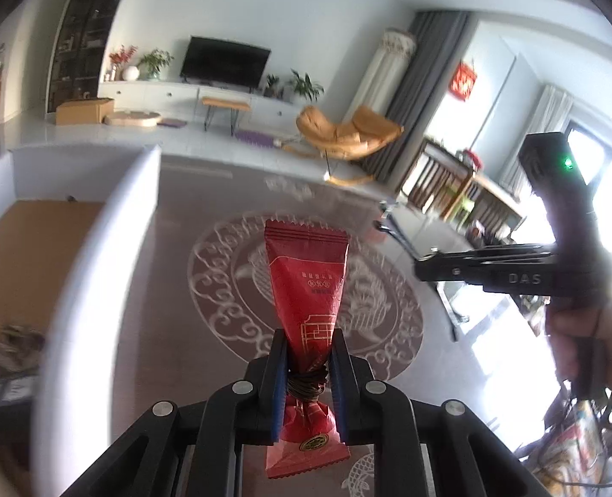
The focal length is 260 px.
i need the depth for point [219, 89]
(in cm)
219.2 centimeters
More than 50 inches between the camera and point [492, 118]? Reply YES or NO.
YES
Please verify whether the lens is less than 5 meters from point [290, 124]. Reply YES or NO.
YES
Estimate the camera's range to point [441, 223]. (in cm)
72.6 centimeters
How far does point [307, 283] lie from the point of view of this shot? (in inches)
4.3 inches
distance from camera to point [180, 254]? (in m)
0.284 meters
